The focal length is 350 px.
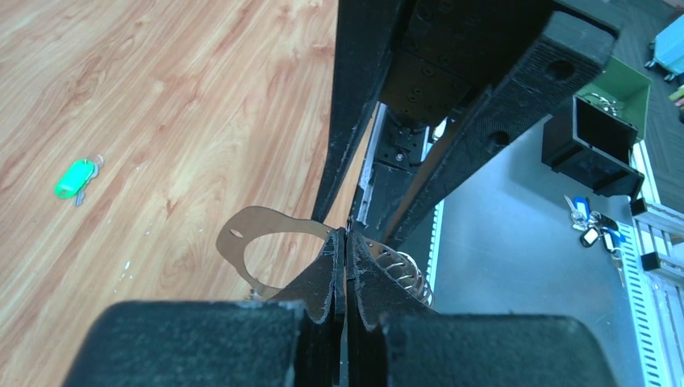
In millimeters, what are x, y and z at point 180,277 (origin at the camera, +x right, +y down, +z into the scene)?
(-178, 86, 367)

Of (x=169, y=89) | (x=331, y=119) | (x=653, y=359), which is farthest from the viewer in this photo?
(x=653, y=359)

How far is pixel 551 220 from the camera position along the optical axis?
1.858 ft

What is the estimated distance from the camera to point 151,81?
0.459 metres

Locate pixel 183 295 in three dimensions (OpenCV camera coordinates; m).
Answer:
(-0.172, 0.103, 0.361)

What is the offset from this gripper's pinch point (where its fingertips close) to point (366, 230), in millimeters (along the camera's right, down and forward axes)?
(25, 27, 307)

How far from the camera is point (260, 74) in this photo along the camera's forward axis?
1.706 feet

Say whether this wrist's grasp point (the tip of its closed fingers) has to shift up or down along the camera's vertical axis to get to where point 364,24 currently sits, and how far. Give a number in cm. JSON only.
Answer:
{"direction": "up", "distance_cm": 7.5}

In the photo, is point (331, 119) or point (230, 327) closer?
point (230, 327)

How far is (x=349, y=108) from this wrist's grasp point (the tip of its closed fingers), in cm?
5.4

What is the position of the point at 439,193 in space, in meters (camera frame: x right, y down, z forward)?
(0.039, -0.001, 0.148)

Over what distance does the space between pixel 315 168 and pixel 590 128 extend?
53.1 cm

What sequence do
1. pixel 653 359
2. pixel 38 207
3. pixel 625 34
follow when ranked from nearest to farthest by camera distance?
pixel 38 207, pixel 653 359, pixel 625 34

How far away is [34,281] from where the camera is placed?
1.075 ft

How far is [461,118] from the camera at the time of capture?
13.6cm

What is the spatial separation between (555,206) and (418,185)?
0.531 metres

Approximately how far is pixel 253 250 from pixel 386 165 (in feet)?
0.742

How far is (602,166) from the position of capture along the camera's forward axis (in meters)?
0.578

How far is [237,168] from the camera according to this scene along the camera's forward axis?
1.449 ft

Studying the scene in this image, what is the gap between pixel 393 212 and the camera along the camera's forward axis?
48.0 cm

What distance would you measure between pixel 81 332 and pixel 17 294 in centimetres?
6.8

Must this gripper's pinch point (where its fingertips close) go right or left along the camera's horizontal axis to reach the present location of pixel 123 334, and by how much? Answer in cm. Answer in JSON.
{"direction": "left", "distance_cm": 2.0}

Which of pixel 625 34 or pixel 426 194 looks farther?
pixel 625 34

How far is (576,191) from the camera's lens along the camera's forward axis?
61.5 cm

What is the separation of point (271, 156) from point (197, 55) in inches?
7.65

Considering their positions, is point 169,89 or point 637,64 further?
point 637,64

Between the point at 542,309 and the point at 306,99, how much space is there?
455 millimetres
